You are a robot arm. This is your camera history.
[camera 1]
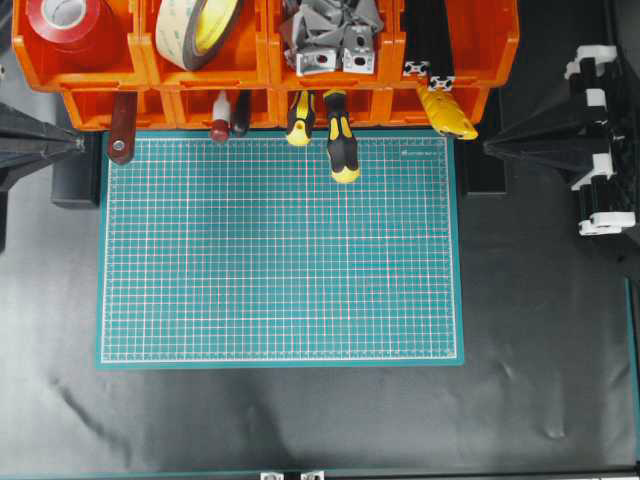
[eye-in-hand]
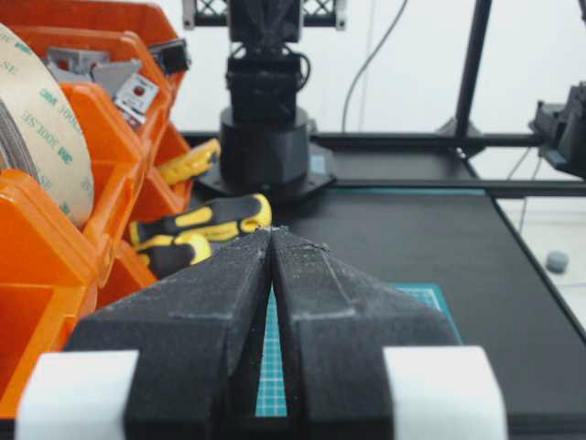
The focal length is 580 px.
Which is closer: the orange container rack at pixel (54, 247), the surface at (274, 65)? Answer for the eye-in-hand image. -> orange container rack at pixel (54, 247)
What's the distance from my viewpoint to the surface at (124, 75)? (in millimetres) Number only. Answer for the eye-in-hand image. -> 348
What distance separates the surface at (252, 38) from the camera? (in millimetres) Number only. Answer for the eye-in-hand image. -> 656
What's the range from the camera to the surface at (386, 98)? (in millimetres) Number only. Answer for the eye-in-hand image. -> 1939
